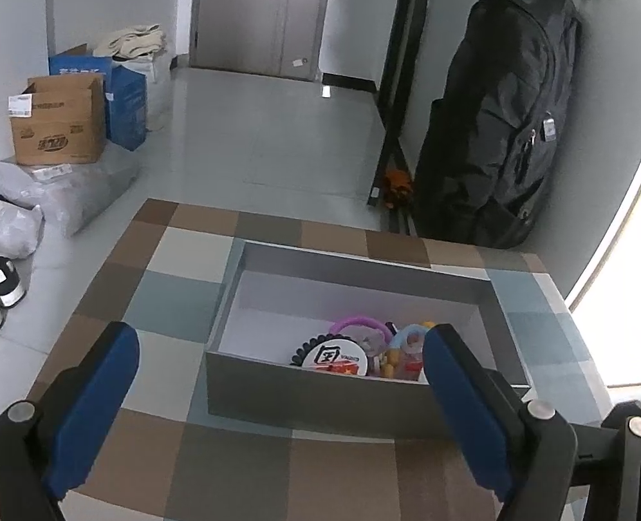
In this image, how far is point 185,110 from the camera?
1.687 metres

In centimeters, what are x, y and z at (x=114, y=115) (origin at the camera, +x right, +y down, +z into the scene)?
(-65.7, -45.9, 108.7)

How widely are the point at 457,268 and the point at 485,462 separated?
0.327 meters

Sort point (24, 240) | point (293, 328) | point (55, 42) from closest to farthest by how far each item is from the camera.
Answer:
point (293, 328) < point (24, 240) < point (55, 42)

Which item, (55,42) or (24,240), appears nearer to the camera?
(24,240)

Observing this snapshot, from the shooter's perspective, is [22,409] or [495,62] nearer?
[22,409]

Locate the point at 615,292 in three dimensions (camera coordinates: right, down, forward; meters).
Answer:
(0.441, 0.058, 0.470)

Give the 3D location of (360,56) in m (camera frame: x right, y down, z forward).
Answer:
(0.275, -1.274, 2.263)

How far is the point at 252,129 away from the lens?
163.5 cm

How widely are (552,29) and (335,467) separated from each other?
55.9 cm

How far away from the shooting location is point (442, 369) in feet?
0.338

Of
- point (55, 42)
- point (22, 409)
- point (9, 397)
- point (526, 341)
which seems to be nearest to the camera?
point (22, 409)

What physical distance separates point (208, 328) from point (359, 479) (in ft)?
0.478

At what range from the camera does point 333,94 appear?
223.9cm

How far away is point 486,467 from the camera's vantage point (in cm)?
7.3

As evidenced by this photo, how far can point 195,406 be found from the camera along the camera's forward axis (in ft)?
0.733

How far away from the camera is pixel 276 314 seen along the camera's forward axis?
0.293 m

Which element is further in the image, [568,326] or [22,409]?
[568,326]

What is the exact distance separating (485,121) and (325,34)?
2.073 metres

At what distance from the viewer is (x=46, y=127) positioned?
0.840 metres

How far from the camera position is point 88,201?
3.018ft

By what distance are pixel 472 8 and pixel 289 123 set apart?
4.260 feet

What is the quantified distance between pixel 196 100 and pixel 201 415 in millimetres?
1906
